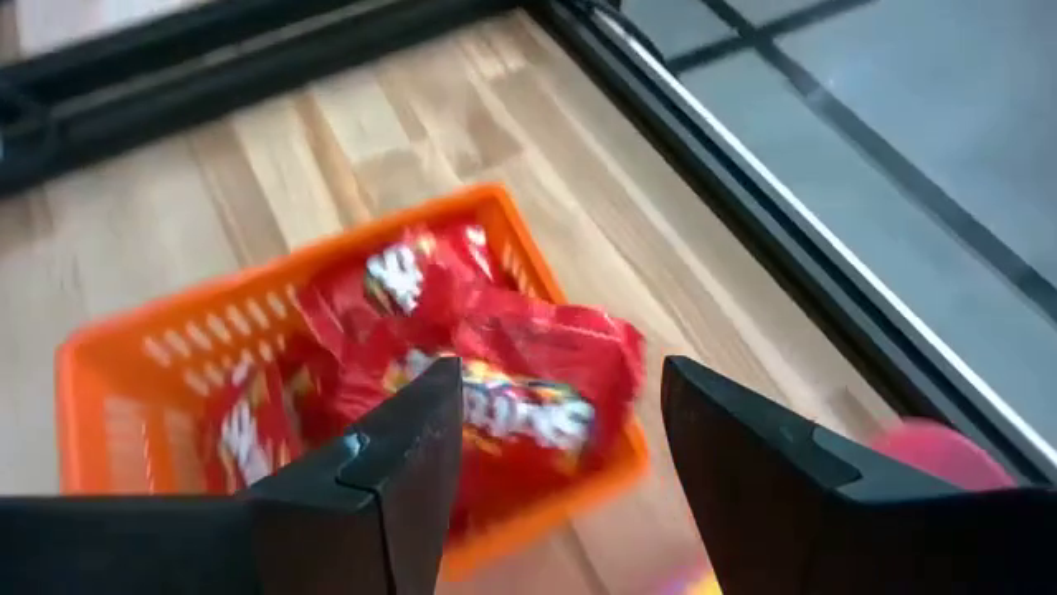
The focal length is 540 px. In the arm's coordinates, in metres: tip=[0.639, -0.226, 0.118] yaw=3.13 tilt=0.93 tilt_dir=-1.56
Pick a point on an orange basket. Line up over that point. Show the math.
Orange basket: at (99, 357)
Going straight down, the gripper lands at: (570, 450)
Error right in the picture ~ -0.143 m
Error up in the picture ~ 0.027 m
Picture right, in the arm's axes = (cos(yaw), sin(yaw)) = (cos(3.13), sin(3.13)) = (-1.000, 0.012)
Picture up, in the arm's axes = (-sin(yaw), cos(yaw)) = (-0.012, -1.000)
Move = error right * picture right + error up * picture up = -0.143 * (-1.000, 0.012) + 0.027 * (-0.012, -1.000) = (0.143, -0.029) m
Target = tip + move = (0.639, -0.226) + (0.143, -0.029) = (0.782, -0.255) m
Distance to move = sqrt(0.143**2 + (-0.029)**2) = 0.146 m
Lined up already (within 0.02 m)? 0.146 >= 0.02, so no
